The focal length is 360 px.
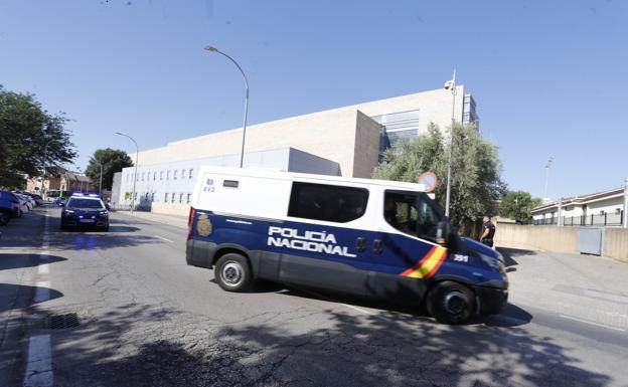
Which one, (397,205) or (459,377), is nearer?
(459,377)

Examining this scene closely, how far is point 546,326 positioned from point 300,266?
4271 mm

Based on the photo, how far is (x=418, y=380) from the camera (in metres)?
3.55

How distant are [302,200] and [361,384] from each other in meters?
3.35

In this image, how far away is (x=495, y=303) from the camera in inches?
218

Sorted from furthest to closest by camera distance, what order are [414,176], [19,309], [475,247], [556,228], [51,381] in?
[556,228], [414,176], [475,247], [19,309], [51,381]

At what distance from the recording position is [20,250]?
9.89m

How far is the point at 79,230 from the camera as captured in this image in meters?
16.2

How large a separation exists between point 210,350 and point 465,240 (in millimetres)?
4648

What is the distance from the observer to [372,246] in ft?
19.1

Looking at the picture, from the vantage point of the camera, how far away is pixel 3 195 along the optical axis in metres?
16.7

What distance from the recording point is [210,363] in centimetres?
358

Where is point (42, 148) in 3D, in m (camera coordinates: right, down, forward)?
(-19.60, -3.27, 26.25)

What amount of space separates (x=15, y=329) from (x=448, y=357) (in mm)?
5065

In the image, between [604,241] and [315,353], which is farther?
[604,241]

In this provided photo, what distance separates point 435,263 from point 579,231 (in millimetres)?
19534

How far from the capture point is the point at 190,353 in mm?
3787

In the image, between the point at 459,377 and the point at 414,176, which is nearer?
the point at 459,377

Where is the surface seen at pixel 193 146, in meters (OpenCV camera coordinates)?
(-20.94, -8.24, 63.25)

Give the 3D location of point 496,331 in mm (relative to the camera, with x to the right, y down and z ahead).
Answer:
(2737, 2066, 5441)

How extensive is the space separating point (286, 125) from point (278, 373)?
4497 centimetres

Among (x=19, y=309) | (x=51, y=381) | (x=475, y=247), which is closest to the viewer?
(x=51, y=381)

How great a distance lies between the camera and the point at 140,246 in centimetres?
1196
